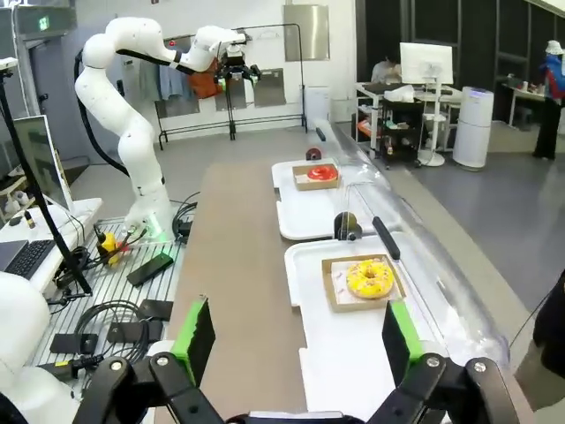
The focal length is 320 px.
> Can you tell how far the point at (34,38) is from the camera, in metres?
around 2.400m
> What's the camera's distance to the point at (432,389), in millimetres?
around 77mm
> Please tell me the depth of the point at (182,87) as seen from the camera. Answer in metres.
around 3.698m
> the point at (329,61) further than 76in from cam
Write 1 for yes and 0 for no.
1
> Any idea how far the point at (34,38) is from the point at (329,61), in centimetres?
around 373.1cm
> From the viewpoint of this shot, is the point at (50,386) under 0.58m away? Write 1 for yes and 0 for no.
1
